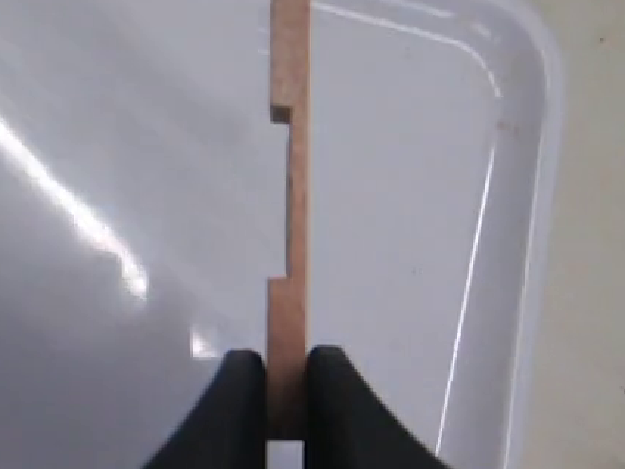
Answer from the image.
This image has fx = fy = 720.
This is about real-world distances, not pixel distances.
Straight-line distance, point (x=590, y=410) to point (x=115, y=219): 15.5 centimetres.
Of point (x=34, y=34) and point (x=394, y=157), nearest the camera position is point (x=34, y=34).
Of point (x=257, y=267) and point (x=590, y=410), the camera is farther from point (x=590, y=410).
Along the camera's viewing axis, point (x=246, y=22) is 20.6 centimetres out.
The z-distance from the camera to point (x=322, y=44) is 21.3 centimetres.
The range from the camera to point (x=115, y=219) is 18.6 centimetres.
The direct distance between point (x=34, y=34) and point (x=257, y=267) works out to 8.5 centimetres.
